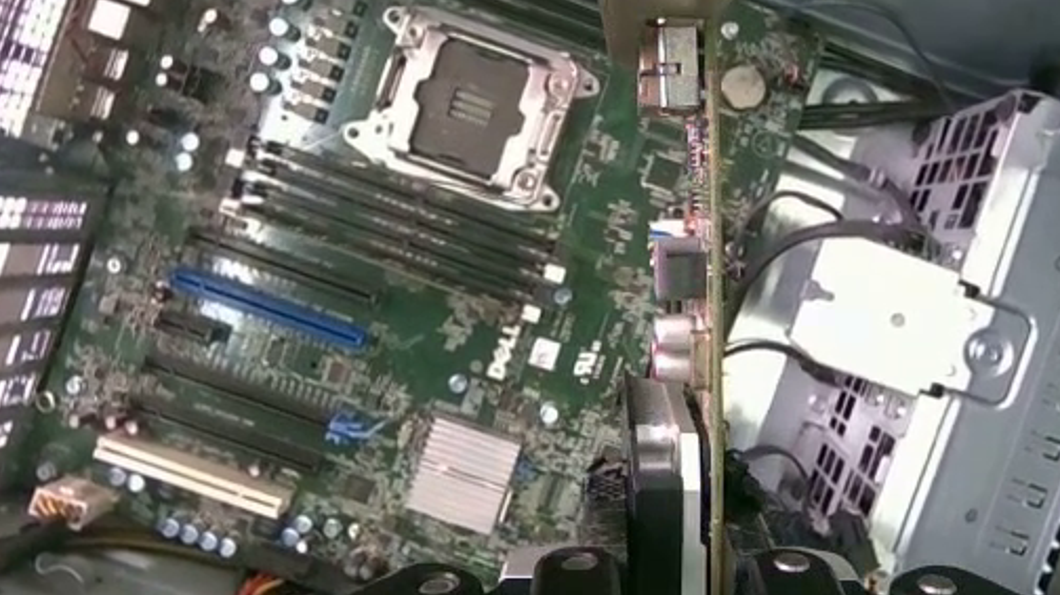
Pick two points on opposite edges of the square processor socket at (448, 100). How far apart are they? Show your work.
Real size ~ 8.4 cm
Edge pixels: (383, 78), (558, 138)
Size in the image = sqrt((558 - 383)**2 + (138 - 78)**2) = 185 px
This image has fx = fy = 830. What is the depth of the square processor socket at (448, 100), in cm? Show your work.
Distance = focal length * real size / size in the image = 830 * 8.4 / 185 = 37.7 cm
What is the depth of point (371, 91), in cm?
37.5
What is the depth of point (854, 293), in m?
0.304
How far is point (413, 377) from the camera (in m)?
0.379
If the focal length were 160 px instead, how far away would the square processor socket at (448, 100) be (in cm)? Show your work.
Distance = focal length * real size / size in the image = 160 * 8.4 / 185 = 7.3 cm
